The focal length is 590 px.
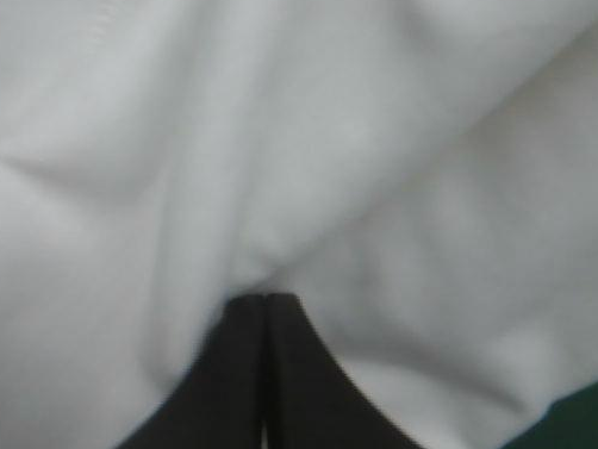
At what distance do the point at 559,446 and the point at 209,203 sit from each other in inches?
5.18

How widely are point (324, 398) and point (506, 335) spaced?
7.7 cm

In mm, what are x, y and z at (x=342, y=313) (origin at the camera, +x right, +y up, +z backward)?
(10, -20, -134)

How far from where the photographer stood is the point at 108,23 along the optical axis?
0.344ft

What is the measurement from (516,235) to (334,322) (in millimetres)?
45

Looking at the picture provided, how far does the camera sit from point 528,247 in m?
0.138

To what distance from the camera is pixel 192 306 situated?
4.43 inches

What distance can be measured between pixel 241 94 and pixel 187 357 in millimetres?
51

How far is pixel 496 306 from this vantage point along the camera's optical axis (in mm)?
141

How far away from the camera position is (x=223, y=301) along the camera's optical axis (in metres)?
0.115

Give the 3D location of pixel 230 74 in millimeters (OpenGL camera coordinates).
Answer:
(-12, 27, -105)

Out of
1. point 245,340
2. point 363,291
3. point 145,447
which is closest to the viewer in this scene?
point 145,447

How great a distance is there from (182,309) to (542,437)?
0.386 feet

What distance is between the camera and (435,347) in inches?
5.56

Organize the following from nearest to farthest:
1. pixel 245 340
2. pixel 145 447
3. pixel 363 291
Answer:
pixel 145 447 → pixel 245 340 → pixel 363 291

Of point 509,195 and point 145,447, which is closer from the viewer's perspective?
point 145,447

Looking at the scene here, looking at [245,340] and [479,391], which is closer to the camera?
[245,340]

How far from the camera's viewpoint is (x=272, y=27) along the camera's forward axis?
10.5 centimetres

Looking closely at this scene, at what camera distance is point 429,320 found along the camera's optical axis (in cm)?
13.8

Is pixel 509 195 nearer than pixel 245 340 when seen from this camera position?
No

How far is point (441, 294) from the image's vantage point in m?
0.136

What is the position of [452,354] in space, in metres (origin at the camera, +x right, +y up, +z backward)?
(0.035, -0.030, -0.143)

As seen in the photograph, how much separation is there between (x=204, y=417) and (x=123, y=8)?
7.3 cm
